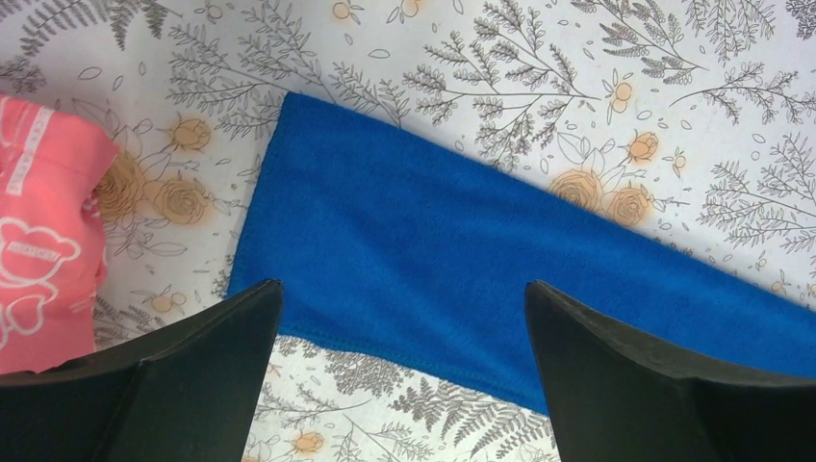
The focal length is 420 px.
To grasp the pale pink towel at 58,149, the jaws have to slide left.
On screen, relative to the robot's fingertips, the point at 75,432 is lower.
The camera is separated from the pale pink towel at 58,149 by 18 cm.
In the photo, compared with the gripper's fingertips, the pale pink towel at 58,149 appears higher.
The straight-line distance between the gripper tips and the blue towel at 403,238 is 11 cm.
